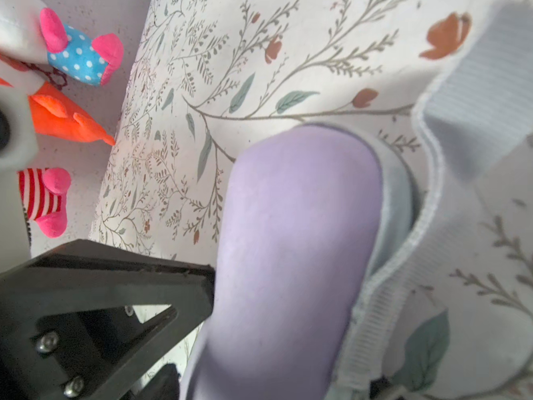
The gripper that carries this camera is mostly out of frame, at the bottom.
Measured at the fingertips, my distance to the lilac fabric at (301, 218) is 5.7 centimetres.
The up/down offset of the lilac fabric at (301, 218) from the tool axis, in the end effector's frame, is 5.5 centimetres up.
